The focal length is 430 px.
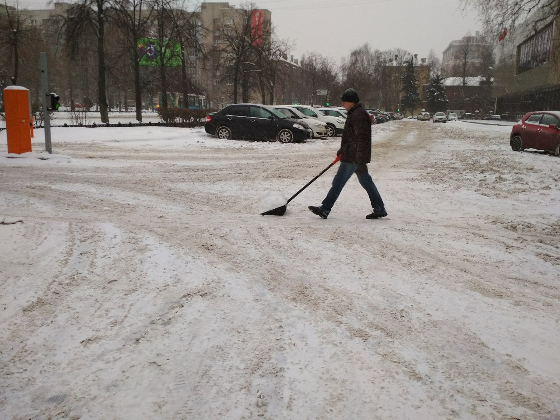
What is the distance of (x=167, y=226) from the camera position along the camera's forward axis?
5.65m

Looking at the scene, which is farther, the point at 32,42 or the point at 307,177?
the point at 32,42

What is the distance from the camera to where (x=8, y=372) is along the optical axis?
8.42ft

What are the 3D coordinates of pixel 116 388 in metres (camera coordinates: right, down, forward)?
(-0.93, 1.01, 2.44)

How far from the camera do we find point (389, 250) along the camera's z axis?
483 centimetres

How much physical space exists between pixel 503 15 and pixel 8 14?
121 feet

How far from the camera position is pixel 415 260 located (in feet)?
14.9

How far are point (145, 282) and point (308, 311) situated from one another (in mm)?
1506

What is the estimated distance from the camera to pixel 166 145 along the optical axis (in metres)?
16.7

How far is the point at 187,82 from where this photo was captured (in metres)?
35.3

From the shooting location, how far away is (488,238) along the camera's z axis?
5379mm

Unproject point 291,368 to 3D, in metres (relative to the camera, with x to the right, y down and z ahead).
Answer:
(0.07, 0.98, 2.64)

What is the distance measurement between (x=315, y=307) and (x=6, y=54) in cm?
4771

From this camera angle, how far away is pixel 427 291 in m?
3.77

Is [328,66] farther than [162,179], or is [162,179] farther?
[328,66]

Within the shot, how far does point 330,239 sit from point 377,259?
0.80 meters

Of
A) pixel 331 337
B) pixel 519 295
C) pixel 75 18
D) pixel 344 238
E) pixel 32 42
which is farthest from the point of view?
pixel 32 42

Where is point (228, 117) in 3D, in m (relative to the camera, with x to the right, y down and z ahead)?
(-2.20, -3.92, 18.28)

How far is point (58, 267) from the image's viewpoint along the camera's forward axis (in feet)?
13.7

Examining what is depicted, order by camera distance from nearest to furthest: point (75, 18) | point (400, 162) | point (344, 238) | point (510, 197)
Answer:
point (344, 238) < point (510, 197) < point (400, 162) < point (75, 18)

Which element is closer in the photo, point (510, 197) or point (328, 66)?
point (510, 197)

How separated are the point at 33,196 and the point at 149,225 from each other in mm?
2844

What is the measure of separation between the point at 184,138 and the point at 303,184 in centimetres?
1129
